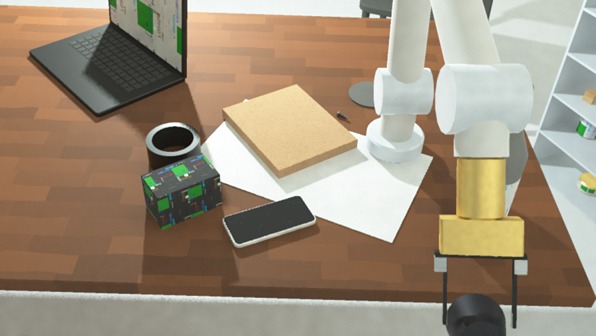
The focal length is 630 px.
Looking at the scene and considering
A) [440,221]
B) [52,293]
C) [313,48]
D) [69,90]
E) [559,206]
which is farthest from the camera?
[559,206]

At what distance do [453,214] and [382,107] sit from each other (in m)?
0.23

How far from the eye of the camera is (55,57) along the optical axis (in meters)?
1.41

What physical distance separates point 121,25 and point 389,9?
3.238 feet

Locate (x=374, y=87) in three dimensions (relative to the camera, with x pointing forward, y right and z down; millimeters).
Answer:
(1166, 143, -149)

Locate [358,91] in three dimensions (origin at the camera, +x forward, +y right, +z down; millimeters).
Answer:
(1358, 131, -165)

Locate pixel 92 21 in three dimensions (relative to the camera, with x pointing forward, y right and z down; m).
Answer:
(1.560, -0.512, -0.364)

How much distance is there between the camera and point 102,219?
3.460ft

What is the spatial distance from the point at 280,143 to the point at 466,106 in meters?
0.52

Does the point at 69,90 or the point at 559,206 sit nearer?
the point at 69,90

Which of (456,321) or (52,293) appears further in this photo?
(52,293)

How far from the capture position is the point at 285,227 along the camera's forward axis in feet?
3.41

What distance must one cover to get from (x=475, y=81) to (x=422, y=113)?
412mm

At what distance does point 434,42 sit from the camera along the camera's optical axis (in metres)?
1.54

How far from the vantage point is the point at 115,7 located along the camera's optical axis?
1.49 meters

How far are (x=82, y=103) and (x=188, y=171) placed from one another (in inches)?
15.34

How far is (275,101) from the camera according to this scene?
4.230ft

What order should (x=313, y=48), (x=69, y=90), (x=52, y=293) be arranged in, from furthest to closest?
(x=52, y=293), (x=313, y=48), (x=69, y=90)

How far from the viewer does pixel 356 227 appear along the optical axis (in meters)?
1.06

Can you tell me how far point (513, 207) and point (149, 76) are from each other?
2.615 feet

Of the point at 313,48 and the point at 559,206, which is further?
the point at 559,206

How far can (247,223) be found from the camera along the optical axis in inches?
41.13

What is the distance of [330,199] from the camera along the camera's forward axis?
110.5cm
